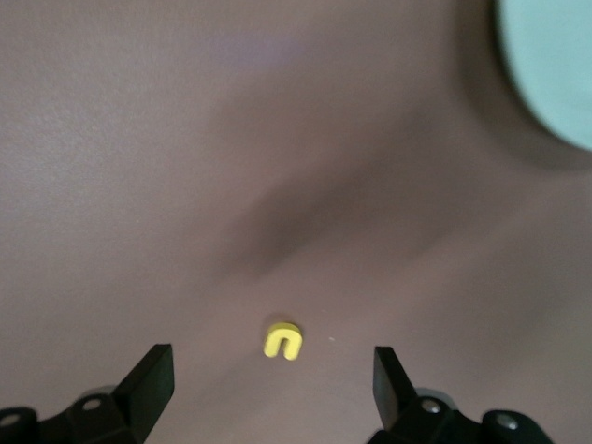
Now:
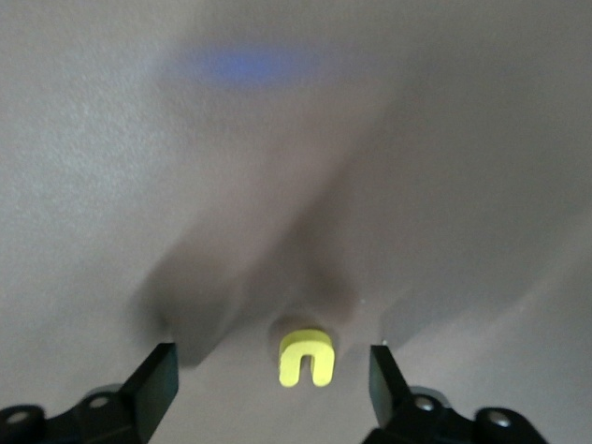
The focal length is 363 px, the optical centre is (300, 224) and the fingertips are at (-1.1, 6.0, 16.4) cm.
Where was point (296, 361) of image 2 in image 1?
[278, 341]
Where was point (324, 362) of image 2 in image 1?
[294, 344]
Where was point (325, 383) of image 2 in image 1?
[293, 358]
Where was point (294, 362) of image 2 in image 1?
[276, 342]
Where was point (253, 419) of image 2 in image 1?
[241, 376]
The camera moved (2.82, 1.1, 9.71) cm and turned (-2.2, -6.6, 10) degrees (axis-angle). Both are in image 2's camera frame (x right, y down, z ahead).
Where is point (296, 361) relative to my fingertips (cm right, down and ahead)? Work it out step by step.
Match in image 1: (278, 341)
Lens distortion: small
With the camera's turn undone = (278, 341) rotated by (2.2, 6.6, -10) degrees = (339, 325)
Disparity in x = 339 - 296 = 43 px
Pixels from centre = 339 - 300 = 39 px
Depth = (focal length * move right - pixels from centre * move ahead) / disparity = (363 * 2.82 - 39 * 9.71) / 43 = (1023.66 - 378.69) / 43 = 644.97 / 43 = 15.0 cm
Right of the camera = (x - centre x) * depth / focal length = (296 - 300) * 15.0 / 363 = -0.2 cm
Down from the camera = (y - centre y) * depth / focal length = (361 - 224) * 15.0 / 363 = 5.7 cm
Offset = (right, down, depth) - fingertips = (-0.2, 5.7, 15.0) - (-1.1, 6.0, 16.4) = (0.9, -0.3, -1.4) cm
Between the fingers? yes
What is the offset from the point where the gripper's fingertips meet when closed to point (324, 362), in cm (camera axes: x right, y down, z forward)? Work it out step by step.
Match in image 1: (294, 344)
Lens distortion: small
With the camera's turn undone = (294, 344) rotated by (2.2, 6.6, -10) degrees = (355, 325)
Disparity in y = 325 - 362 = -37 px
Pixels from centre = 325 - 224 = 101 px
Depth = (focal length * move down - pixels from centre * move ahead) / disparity = (363 * 1.1 - 101 * 9.71) / (-37) = (399.3 - 980.71) / (-37) = -581.41 / (-37) = 15.7 cm
Right of the camera = (x - centre x) * depth / focal length = (324 - 300) * 15.7 / 363 = 1.0 cm
Down from the camera = (y - centre y) * depth / focal length = (362 - 224) * 15.7 / 363 = 6.0 cm
Offset = (right, down, depth) - fingertips = (1.0, 6.0, 15.7) - (-1.1, 6.0, 16.4) = (2.1, 0.0, -0.7) cm
Between the fingers? maybe
